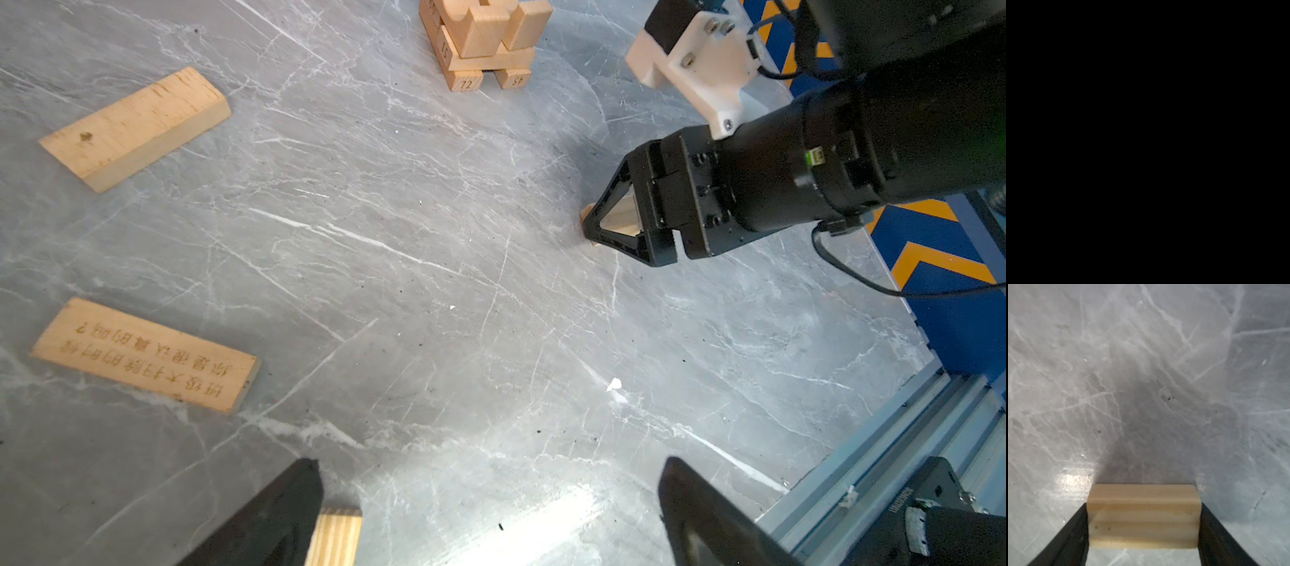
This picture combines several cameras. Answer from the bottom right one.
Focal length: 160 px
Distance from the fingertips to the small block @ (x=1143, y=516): 1.4 centimetres.
